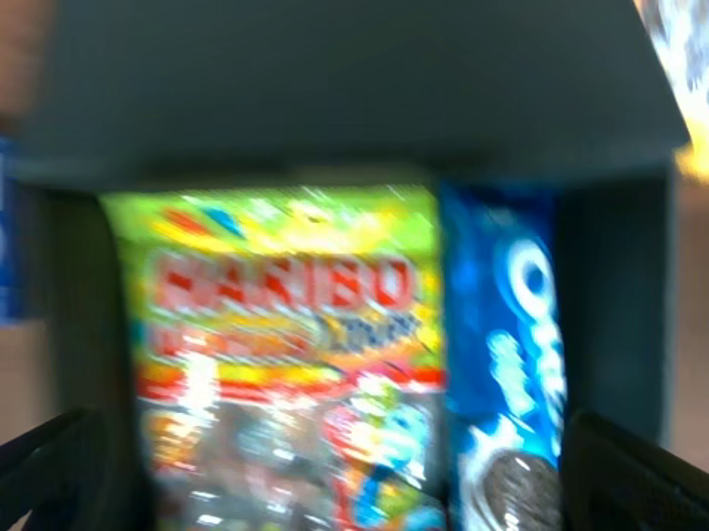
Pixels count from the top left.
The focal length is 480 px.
> Depth estimate for the lid at (358, 74), please. I need it in centimeters. Just the number.
14.3
> Give the horizontal offset in the image from the fingertips to the Haribo packet at (278, 339). I need it in centimeters. Just the number. Positive means right.
-2.1
> For the next grasp on the Oreo packet at (505, 354), shift left or shift right?
right
> Quick one: lateral offset from the jaws to the lid at (358, 74)? I need it in centimeters. Just the number. Positive means right.
0.9
